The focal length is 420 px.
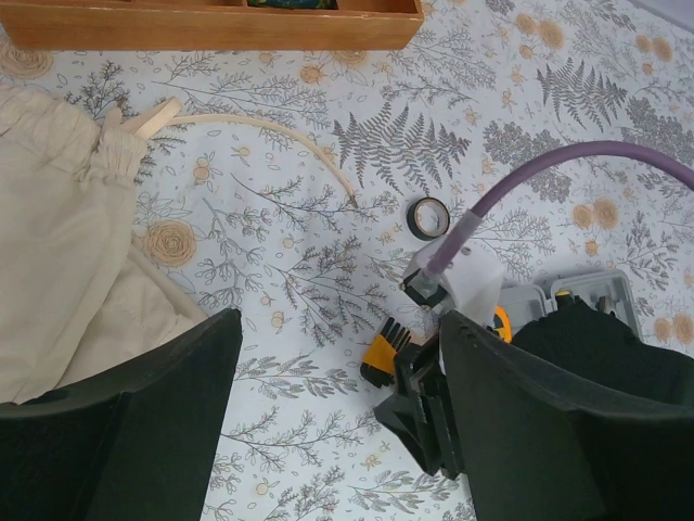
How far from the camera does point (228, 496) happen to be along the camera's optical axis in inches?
12.76

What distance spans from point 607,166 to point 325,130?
37.4 centimetres

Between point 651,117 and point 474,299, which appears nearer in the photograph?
point 474,299

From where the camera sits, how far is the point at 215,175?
360 mm

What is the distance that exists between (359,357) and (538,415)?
12.16 inches

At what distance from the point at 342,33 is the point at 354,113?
2.88 inches

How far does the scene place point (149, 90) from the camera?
35.2 cm

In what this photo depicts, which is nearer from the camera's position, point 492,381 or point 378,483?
point 492,381

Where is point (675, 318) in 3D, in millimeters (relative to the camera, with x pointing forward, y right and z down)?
(530, 415, 67)

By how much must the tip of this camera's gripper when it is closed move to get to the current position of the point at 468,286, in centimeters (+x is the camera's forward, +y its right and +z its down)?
(8.8, 7.1, -0.7)

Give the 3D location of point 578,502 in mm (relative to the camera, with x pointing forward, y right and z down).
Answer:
(66, 36, 37)

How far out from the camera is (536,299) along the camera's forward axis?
435mm

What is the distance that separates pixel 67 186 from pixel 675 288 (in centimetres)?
66.8

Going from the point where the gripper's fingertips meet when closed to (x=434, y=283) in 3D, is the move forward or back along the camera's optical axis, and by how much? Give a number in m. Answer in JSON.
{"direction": "forward", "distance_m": 0.090}

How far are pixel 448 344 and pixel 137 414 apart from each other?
9.6 centimetres

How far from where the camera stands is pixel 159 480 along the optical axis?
0.09m

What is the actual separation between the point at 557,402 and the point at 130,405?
2.94 inches

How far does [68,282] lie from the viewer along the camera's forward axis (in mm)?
274

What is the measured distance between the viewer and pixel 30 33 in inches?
12.23

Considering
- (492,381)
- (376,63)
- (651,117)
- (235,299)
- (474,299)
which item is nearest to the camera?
(492,381)

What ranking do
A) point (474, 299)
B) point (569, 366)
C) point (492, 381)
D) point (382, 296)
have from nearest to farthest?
1. point (492, 381)
2. point (569, 366)
3. point (474, 299)
4. point (382, 296)

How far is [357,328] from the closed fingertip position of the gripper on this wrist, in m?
0.24

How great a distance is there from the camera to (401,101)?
438 millimetres

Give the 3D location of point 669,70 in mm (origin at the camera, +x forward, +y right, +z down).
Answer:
(610, 469, -287)

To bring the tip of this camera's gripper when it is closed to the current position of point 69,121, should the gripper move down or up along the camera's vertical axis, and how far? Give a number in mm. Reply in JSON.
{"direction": "up", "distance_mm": 117}

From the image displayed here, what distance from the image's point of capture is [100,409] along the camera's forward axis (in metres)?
0.07

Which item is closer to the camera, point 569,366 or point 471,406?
point 471,406
